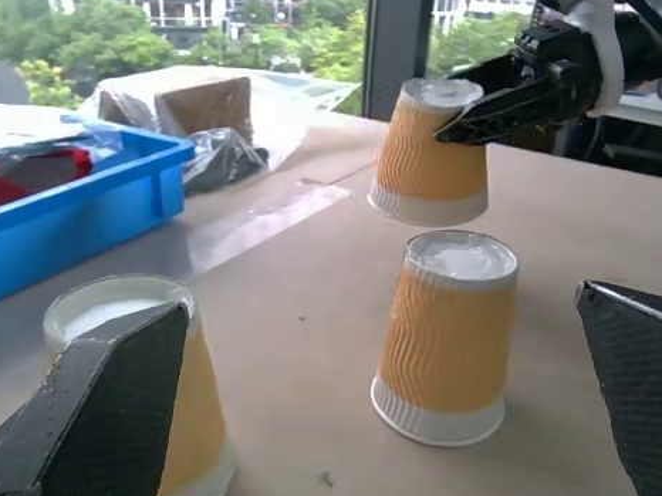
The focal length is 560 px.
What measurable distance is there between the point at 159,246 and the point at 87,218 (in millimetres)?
61

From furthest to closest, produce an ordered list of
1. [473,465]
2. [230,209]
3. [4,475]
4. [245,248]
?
[230,209] → [245,248] → [473,465] → [4,475]

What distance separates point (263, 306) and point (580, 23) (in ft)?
0.850

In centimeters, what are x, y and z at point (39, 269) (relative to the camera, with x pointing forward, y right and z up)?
(37.8, -19.7, -1.5)

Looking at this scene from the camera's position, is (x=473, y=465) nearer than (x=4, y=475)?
No

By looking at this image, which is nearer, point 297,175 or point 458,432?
point 458,432

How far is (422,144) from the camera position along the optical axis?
36.1cm

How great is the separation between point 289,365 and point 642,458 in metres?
0.243

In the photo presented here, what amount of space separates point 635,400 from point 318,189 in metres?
0.506

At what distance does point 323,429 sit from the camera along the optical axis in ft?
0.869

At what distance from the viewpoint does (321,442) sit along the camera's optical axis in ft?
0.843

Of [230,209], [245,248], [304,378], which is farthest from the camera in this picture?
[230,209]

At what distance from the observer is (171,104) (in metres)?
0.582

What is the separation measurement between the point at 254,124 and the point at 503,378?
522 millimetres

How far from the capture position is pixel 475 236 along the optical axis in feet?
0.893

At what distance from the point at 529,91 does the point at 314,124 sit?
48.8cm

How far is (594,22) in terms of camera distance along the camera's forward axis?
0.338 meters

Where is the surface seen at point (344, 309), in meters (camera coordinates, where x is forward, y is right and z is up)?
(0.364, 0.009, -0.040)

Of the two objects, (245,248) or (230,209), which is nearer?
(245,248)

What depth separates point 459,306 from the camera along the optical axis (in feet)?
0.802

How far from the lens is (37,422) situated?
0.062 m

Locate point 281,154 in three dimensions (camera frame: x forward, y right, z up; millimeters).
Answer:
(653, -55, 106)

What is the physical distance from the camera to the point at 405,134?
1.209 feet
